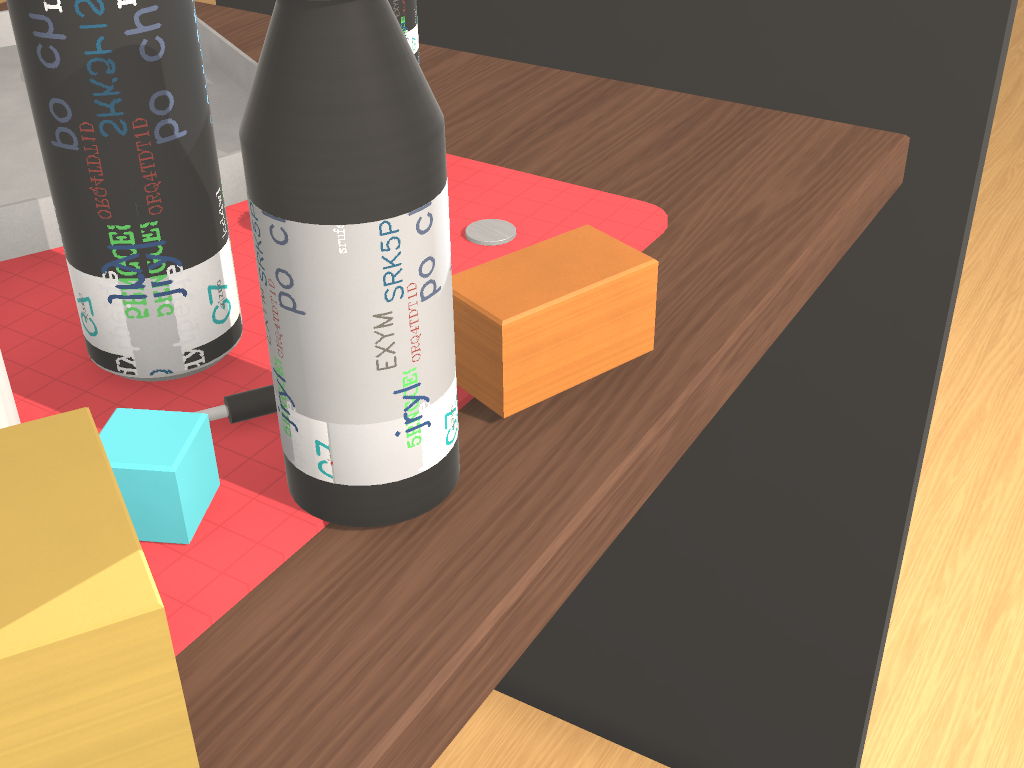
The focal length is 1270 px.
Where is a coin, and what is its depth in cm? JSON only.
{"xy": [490, 232], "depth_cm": 51.1}
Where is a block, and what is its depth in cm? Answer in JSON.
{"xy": [551, 317], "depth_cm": 39.6}
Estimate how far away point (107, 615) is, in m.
0.24
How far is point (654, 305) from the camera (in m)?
0.43
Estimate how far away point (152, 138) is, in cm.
37.8
